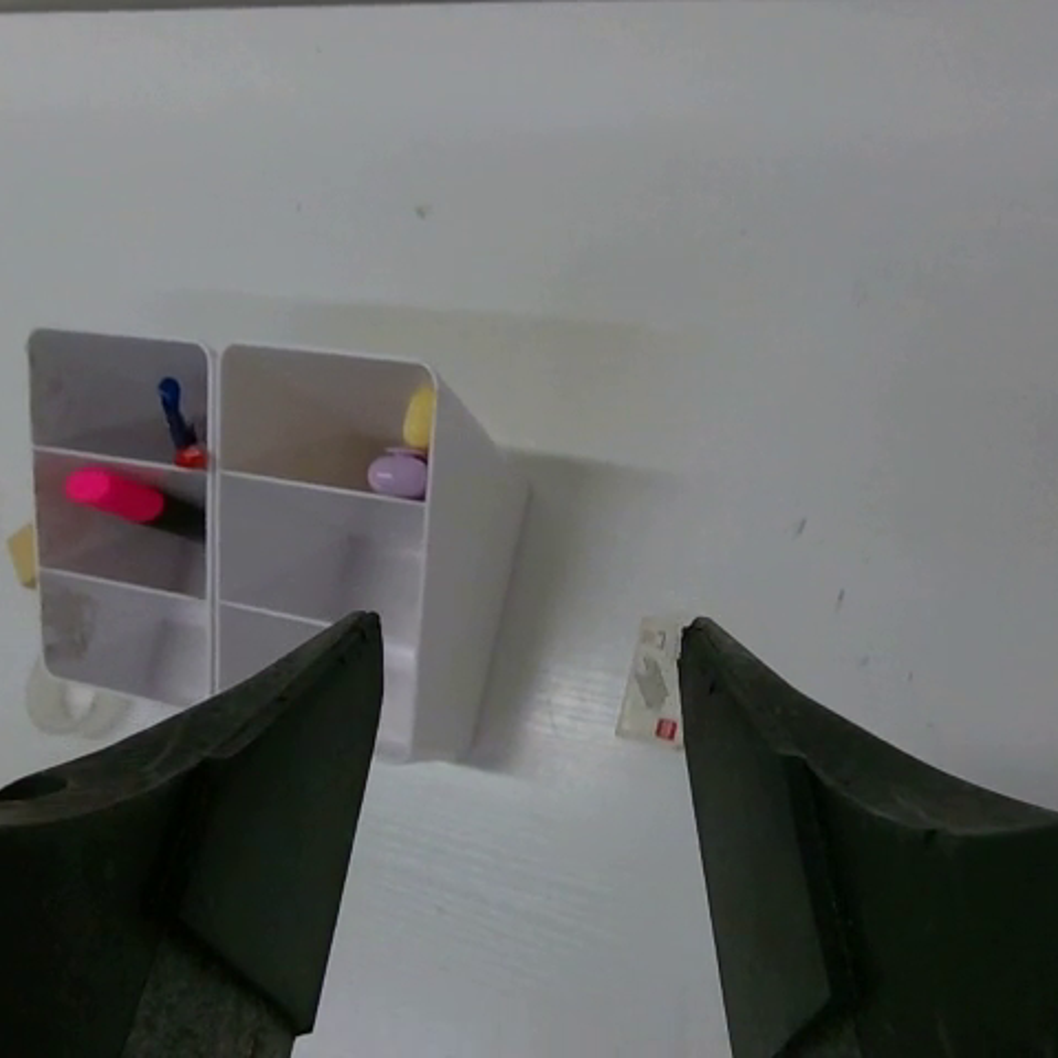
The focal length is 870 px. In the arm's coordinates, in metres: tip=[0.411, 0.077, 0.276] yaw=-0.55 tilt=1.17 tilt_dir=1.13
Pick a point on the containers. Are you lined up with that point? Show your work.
Containers: pixel (466, 596)
Spot straight below the gripper: (697, 724)
Error right in the image ≈ -0.090 m
Error up in the image ≈ 0.051 m
Image right, in the arm's axes = (cos(yaw), sin(yaw)) = (cos(-0.55), sin(-0.55)) = (0.853, -0.523)
Image up, in the arm's axes = (-sin(yaw), cos(yaw)) = (0.523, 0.853)
Move = error right × image right + error up × image up = -0.090 × (0.853, -0.523) + 0.051 × (0.523, 0.853) = (-0.050, 0.091) m
New position = tip + move = (0.411, 0.077) + (-0.050, 0.091) = (0.361, 0.168) m
Distance to move = √((-0.050)² + 0.091²) = 0.104 m
Lined up (within 0.02 m)? 0.104 ≥ 0.02, so no
